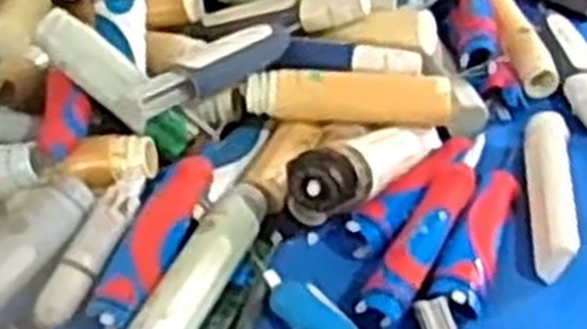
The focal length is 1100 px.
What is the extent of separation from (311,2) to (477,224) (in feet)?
0.69

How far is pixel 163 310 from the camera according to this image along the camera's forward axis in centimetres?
66.7

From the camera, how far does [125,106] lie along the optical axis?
0.73 m

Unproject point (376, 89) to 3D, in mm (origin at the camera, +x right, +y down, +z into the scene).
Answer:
(57, -52, 751)

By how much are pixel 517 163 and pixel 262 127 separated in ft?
0.60

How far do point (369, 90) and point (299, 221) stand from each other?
10.2cm

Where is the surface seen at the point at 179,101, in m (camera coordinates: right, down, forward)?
(-0.076, -0.042, 0.730)

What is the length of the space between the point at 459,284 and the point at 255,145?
18.5 cm

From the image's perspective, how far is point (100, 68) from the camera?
0.73 metres

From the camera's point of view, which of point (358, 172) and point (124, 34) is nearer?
point (358, 172)

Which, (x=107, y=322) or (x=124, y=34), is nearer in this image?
(x=107, y=322)

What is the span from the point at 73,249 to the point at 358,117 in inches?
8.35

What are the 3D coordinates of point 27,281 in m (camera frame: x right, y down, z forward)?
(-0.161, 0.071, 0.672)

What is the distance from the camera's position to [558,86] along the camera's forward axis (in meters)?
0.82

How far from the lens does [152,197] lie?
70.8 centimetres

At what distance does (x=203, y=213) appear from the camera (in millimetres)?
720

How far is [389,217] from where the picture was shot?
710mm

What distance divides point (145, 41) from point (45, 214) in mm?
161

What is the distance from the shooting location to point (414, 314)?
0.68 metres

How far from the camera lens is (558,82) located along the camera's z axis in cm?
82.3
